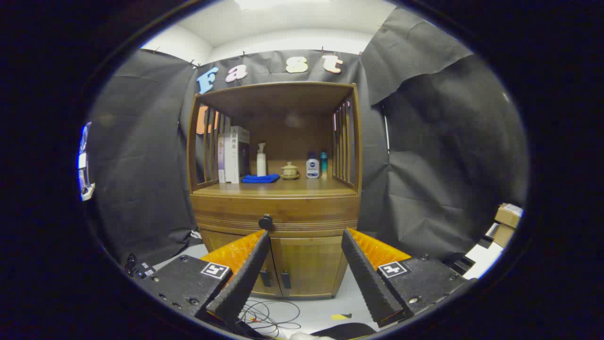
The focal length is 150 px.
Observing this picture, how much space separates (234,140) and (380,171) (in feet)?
3.18

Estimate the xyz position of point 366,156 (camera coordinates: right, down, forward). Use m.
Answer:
(0.442, -0.141, 1.046)

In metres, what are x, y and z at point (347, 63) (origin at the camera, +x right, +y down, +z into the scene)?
(0.379, -1.166, 1.004)

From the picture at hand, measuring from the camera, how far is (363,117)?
1.02 meters

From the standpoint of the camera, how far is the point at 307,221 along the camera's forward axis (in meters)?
0.42

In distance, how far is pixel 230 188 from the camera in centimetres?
50.8

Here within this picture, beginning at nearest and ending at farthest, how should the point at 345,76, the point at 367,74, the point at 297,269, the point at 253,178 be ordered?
1. the point at 297,269
2. the point at 253,178
3. the point at 367,74
4. the point at 345,76

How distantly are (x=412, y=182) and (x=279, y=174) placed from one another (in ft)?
2.56

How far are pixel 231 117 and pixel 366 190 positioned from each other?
1.05m

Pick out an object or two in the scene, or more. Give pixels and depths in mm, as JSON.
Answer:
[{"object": "small lidded pot", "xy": [289, 171], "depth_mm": 688}, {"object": "countertop", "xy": [278, 189], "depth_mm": 508}, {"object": "white pump bottle", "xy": [261, 160], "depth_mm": 708}, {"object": "wooden cabinet", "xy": [275, 208], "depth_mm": 415}]

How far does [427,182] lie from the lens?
64.4 centimetres

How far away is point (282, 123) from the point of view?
0.74 meters

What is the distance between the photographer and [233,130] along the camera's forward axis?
57.0 centimetres

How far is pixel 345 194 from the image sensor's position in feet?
1.41

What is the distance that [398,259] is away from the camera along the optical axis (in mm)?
72

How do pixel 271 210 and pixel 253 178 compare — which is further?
pixel 253 178

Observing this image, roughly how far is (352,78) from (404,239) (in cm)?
143.9

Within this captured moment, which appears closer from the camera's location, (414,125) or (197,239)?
(414,125)
